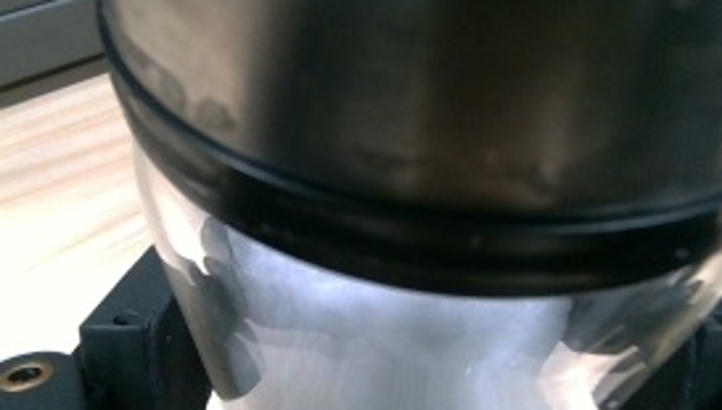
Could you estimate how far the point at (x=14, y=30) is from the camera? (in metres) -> about 0.176 metres
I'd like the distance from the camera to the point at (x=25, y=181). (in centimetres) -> about 17.0 centimetres
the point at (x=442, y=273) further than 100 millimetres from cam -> nope
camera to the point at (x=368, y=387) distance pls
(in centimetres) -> about 5.8 centimetres
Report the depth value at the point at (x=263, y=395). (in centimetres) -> about 6.6 centimetres
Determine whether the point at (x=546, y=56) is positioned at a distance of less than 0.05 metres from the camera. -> yep
